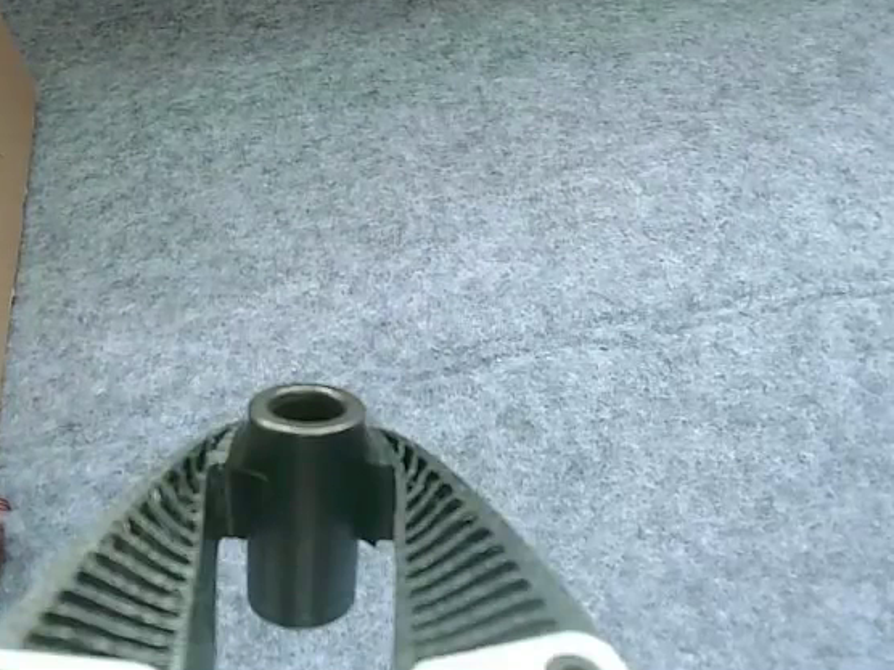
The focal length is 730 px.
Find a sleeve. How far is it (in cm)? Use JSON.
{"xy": [303, 526], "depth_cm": 11.3}
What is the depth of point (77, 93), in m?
0.325
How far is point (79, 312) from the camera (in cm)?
25.3
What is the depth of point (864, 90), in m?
0.288
